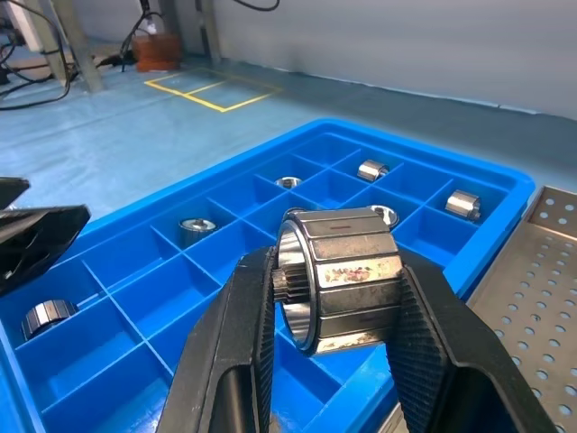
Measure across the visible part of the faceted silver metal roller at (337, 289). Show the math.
Physical span ≈ 3.2 cm
Endpoints: (334, 211), (340, 348)
Span in the image = √((340 − 334)² + (348 − 211)²) = 137 px
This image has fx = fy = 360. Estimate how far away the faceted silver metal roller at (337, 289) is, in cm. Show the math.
Distance = focal length × physical span / span in the image = 360 × 3.2 / 137 = 8.4 cm
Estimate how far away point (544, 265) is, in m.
0.30
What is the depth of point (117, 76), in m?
0.86
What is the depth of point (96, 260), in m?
0.27
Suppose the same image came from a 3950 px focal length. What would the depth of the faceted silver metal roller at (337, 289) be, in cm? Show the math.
Distance = focal length × physical span / span in the image = 3950 × 3.2 / 137 = 92.3 cm
